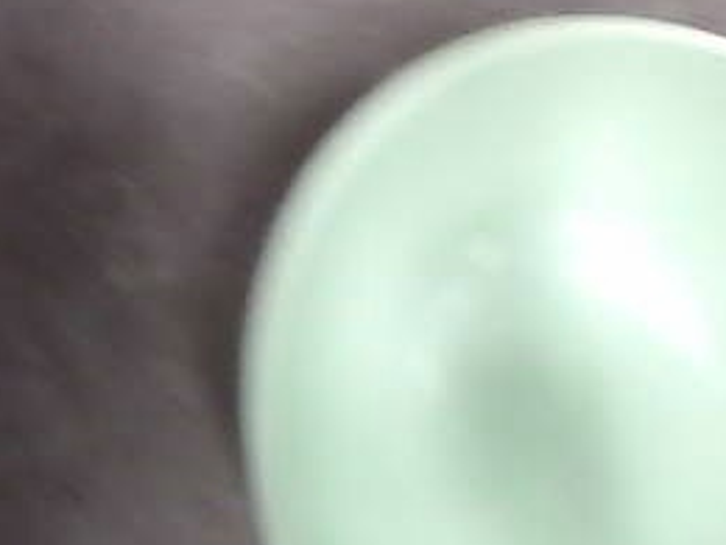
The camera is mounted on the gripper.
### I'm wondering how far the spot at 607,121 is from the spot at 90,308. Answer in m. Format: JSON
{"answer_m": 0.10}

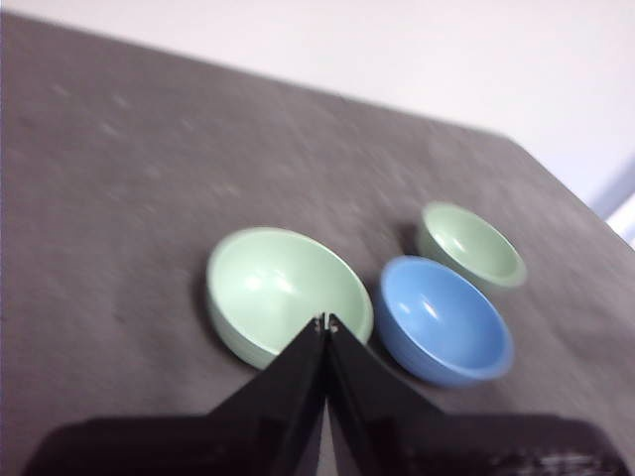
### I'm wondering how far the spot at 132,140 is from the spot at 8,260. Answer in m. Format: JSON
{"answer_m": 0.21}

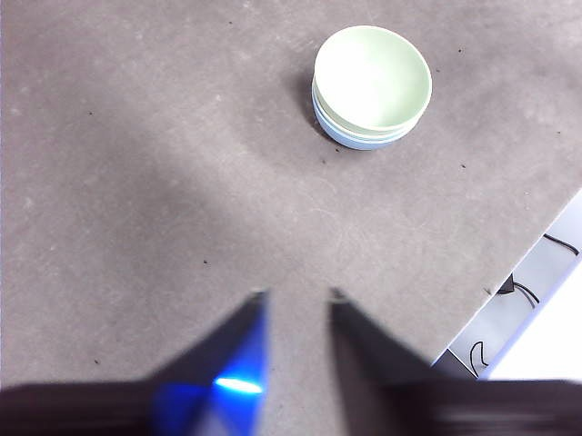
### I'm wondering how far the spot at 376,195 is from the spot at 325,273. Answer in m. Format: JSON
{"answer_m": 0.12}

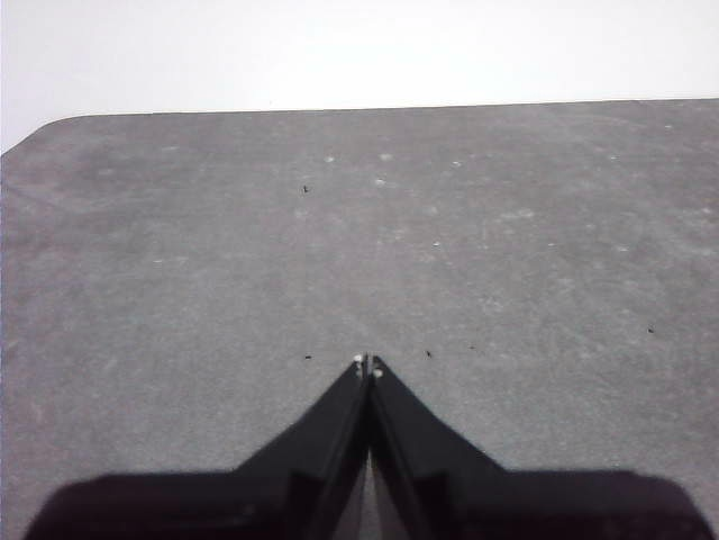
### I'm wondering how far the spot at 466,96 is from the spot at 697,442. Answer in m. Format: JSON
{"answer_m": 0.61}

